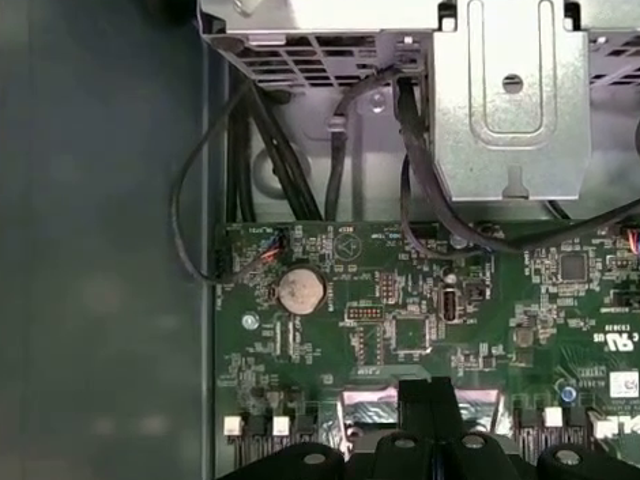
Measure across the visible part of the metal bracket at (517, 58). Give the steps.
Actual span ~ 4.7 cm
Endpoints: (435, 61), (587, 57)
Span in the image = sqrt((587 - 435)**2 + (61 - 57)**2) = 152 px
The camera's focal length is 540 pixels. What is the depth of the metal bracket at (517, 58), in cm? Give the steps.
Distance from the camera = focal length * actual span / span in the image = 540 * 4.7 / 152 = 16.7 cm
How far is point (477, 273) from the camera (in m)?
0.244
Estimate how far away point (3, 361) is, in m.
0.101
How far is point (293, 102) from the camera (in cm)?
26.5
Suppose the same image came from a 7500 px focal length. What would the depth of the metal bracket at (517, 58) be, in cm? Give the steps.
Distance from the camera = focal length * actual span / span in the image = 7500 * 4.7 / 152 = 231.9 cm
